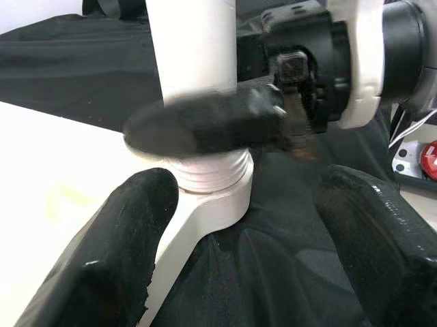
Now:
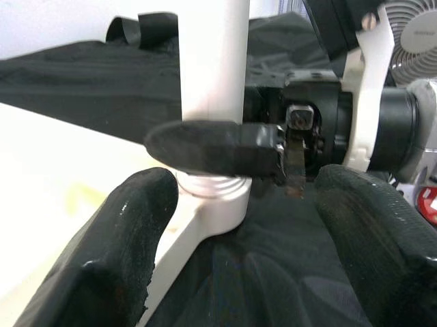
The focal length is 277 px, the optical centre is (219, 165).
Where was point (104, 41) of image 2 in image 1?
[81, 14]
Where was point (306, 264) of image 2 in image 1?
[304, 239]
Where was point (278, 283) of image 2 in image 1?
[275, 260]
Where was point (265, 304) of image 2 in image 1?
[263, 284]
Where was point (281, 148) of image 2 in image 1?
moved
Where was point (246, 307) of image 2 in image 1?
[242, 288]
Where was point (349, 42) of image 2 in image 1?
out of view
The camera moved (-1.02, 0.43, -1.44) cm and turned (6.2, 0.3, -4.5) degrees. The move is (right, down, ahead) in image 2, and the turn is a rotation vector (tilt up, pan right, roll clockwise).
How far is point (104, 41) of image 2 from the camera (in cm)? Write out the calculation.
Same point in image 1: (81, 14)
Lens distortion: small
With the camera's turn undone = (81, 14) rotated by (-6.2, -0.3, 4.5) degrees = (97, 41)
Disparity in x = 97 − 104 = -7 px, too small to triangulate
Depth ≈ 65.8 cm
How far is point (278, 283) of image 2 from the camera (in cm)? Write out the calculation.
Same point in image 1: (275, 260)
Lens distortion: small
With the camera's turn undone = (275, 260) rotated by (-6.2, -0.3, 4.5) degrees = (267, 299)
Disparity in y = 299 − 283 = 16 px
Pixels from centre = 299 − 165 = 134 px
Depth = (focal length × move down − pixels from centre × move ahead) / disparity = (277 × 0.43 − 134 × (-1.44)) / 16 = (119.11 − (-192.96)) / 16 = 312.07 / 16 = 19.5 cm
